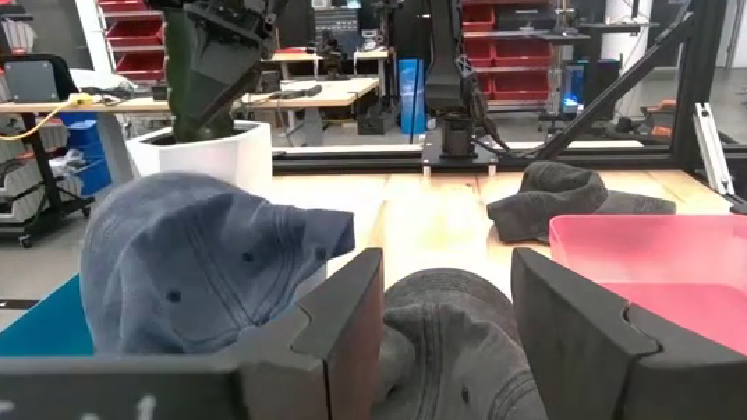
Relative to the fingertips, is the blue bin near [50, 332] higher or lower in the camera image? lower
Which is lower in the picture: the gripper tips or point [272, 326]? point [272, 326]
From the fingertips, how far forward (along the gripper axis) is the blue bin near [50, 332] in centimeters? 17.4 centimeters
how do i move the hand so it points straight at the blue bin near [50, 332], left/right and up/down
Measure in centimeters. 27.3 centimeters to the left, 15.2 centimeters down
